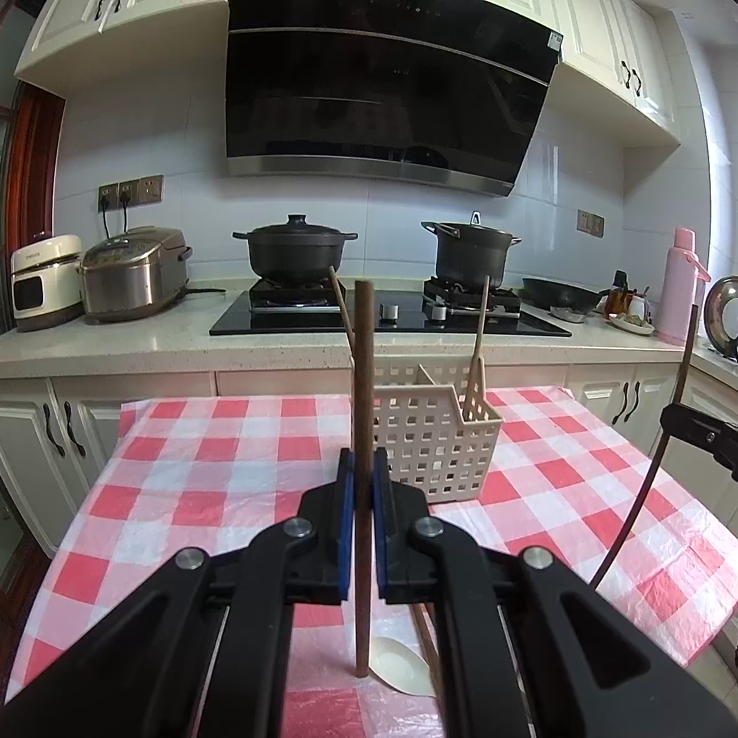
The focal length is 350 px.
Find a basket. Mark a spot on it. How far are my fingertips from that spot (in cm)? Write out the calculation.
Where the fingertips would meet: at (363, 465), depth ≈ 13.1 cm
Basket: at (439, 452), depth ≈ 33.1 cm
Forward = object depth − fingertip depth = 33.1 − 13.1 = 20.0 cm
Right of the fingertips ≈ 7.4 cm
Down from the fingertips ≈ 4.1 cm
Total distance = √(forward² + right² + down²) = √(20.0² + 7.4² + 4.1²) = 21.7 cm
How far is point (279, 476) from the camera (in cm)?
39.5
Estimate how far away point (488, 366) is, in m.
0.64
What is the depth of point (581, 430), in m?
0.51
